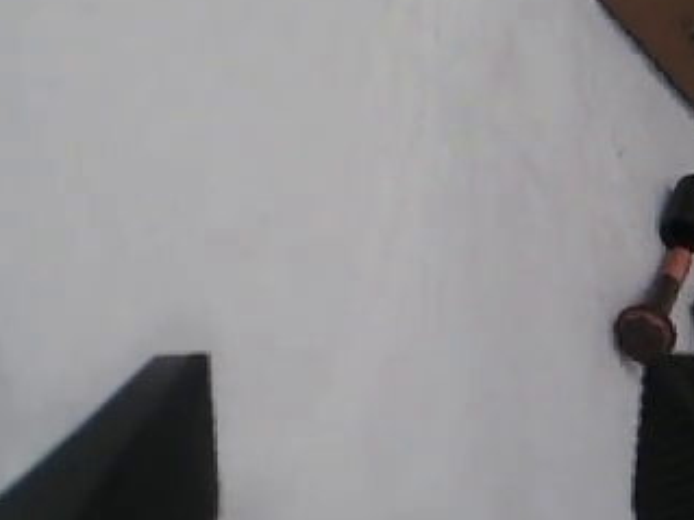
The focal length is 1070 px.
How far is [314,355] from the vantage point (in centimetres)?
25.4

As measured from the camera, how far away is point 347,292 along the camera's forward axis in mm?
268

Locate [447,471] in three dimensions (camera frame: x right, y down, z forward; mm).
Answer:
(25, 52, 274)

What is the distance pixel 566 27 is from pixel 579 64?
15mm

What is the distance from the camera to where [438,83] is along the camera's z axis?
32.4 cm

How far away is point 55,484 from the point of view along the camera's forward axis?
0.091 meters

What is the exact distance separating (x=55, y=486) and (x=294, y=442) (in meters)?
0.153

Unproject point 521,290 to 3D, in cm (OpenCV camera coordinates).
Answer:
(5.2, 0.9, 32.2)

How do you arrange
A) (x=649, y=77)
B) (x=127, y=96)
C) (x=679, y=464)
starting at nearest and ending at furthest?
(x=679, y=464) < (x=127, y=96) < (x=649, y=77)

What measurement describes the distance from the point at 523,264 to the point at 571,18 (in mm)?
126

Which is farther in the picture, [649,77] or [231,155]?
[649,77]

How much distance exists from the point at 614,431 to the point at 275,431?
0.137m

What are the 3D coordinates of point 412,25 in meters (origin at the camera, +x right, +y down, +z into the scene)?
(0.020, -0.072, 0.323)

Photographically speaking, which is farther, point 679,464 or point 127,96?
point 127,96

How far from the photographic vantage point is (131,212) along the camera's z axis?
0.228 metres

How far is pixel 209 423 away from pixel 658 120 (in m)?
0.350

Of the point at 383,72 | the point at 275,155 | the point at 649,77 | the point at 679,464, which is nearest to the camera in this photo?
the point at 679,464

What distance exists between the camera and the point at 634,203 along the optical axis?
15.54 inches

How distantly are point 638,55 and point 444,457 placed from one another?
234 mm

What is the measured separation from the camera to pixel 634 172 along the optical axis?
40.2 cm

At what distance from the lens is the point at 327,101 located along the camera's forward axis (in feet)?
0.931

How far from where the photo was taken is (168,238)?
0.233 meters
